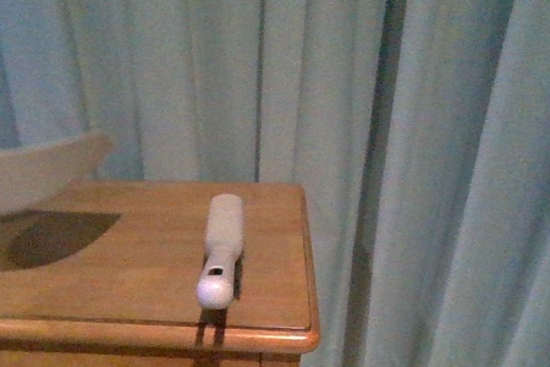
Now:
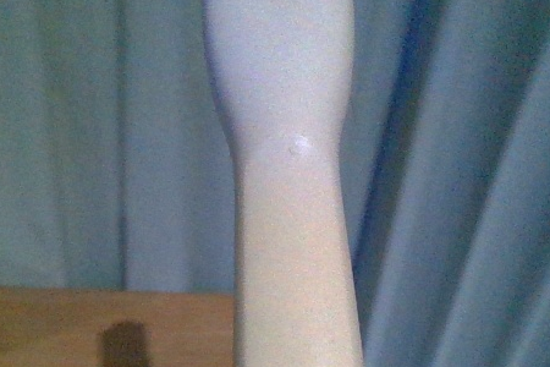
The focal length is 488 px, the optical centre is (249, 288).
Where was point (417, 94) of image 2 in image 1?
out of view
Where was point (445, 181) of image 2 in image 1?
out of view
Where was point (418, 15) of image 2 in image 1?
out of view
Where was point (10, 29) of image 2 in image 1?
out of view
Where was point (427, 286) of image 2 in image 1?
out of view
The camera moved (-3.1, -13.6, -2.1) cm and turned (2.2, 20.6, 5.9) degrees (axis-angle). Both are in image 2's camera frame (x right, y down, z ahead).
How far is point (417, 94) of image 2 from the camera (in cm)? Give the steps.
Same point in image 1: out of view, so can't triangulate
Depth ≈ 62.2 cm
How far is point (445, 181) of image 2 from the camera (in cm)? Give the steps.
Same point in image 1: out of view, so can't triangulate
Depth ≈ 63.7 cm
